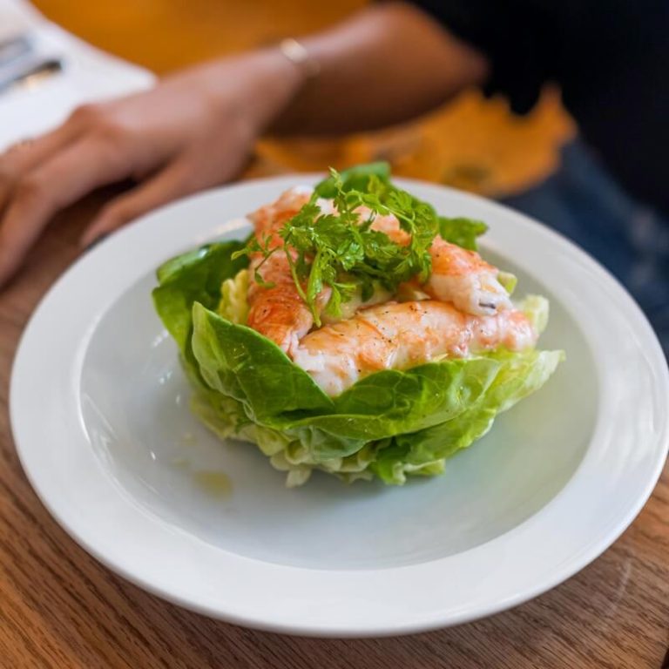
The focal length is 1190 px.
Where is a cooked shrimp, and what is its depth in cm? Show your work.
Pixel: (404, 340)
Edges: (293, 357), (528, 320)
Span in the image = sqrt((528 - 293)^2 + (357 - 320)^2) = 238 px
Real span: about 9.3 cm
Depth = focal length * real span / span in the image = 1190 * 9.3 / 238 = 46.5 cm
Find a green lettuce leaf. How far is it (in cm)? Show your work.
Pixel: (310, 416)
Edges: (167, 329), (488, 427)
Span in the image = sqrt((488 - 167)^2 + (427 - 329)^2) = 336 px
Real span: about 13.1 cm
Depth = focal length * real span / span in the image = 1190 * 13.1 / 336 = 46.4 cm
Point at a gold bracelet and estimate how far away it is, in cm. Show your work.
Pixel: (300, 57)
Edges: (282, 39), (317, 75)
Span in the image = sqrt((317 - 282)^2 + (75 - 39)^2) = 50 px
Real span: about 3.2 cm
Depth = focal length * real span / span in the image = 1190 * 3.2 / 50 = 76.2 cm
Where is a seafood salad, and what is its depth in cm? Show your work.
Pixel: (352, 330)
Edges: (157, 309), (561, 354)
Span in the image = sqrt((561 - 157)^2 + (354 - 309)^2) = 406 px
Real span: about 16.2 cm
Depth = focal length * real span / span in the image = 1190 * 16.2 / 406 = 47.5 cm
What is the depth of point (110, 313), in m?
0.547
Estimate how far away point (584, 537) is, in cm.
43.0
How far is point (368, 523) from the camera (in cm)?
47.5
